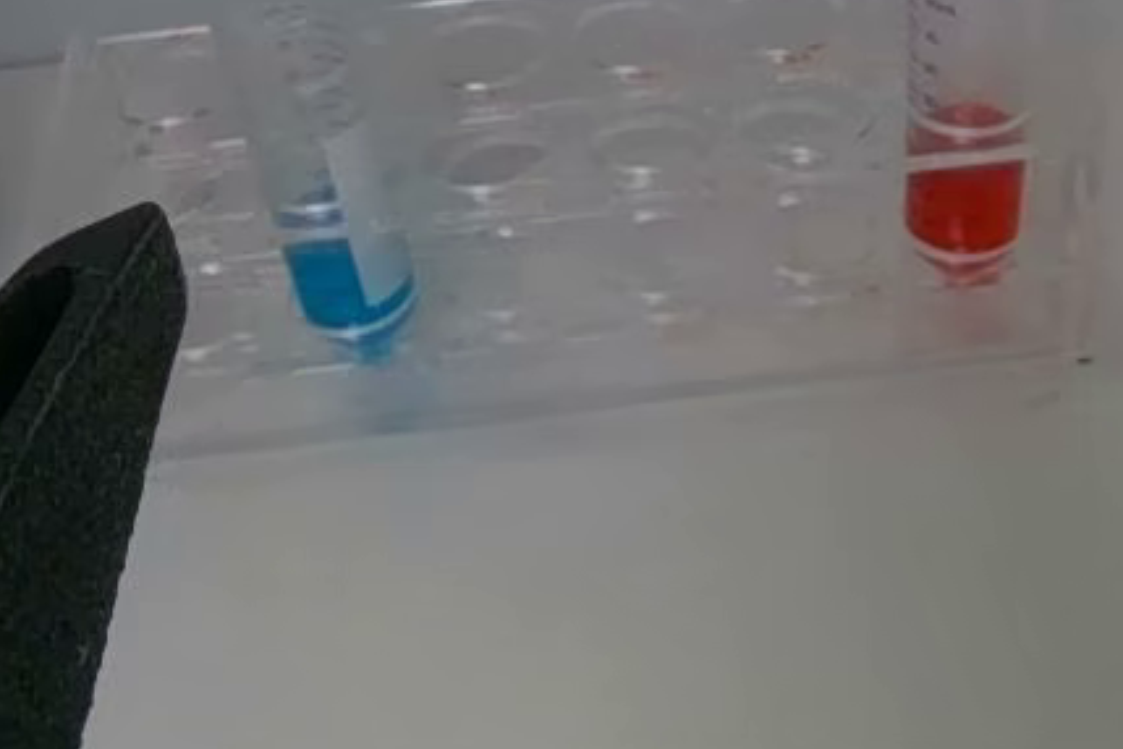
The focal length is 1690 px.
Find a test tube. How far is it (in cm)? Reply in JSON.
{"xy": [988, 176], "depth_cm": 38.0}
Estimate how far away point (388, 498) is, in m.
0.42
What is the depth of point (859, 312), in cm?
45.9
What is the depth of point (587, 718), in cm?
37.1
